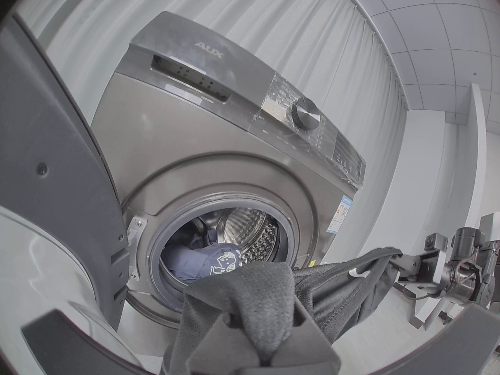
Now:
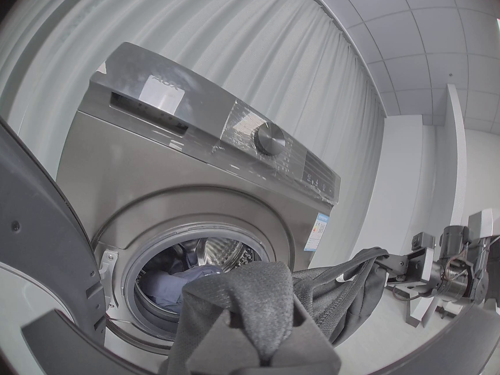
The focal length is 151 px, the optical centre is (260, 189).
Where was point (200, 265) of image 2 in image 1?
[219, 242]
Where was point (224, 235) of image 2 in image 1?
[256, 207]
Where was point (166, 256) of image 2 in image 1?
[186, 232]
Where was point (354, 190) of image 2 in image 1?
[372, 181]
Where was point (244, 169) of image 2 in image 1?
[281, 142]
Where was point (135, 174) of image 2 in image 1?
[173, 137]
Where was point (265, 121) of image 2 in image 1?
[301, 96]
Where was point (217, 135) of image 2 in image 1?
[258, 105]
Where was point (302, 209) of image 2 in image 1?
[329, 189]
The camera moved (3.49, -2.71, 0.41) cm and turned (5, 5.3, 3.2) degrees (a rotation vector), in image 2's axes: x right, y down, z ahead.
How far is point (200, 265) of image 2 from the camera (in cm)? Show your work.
In image 1: (219, 242)
Lens distortion: too large to triangulate
Depth ≈ 54.6 cm
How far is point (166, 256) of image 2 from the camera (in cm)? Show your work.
In image 1: (186, 232)
Lens distortion: too large to triangulate
Depth ≈ 50.6 cm
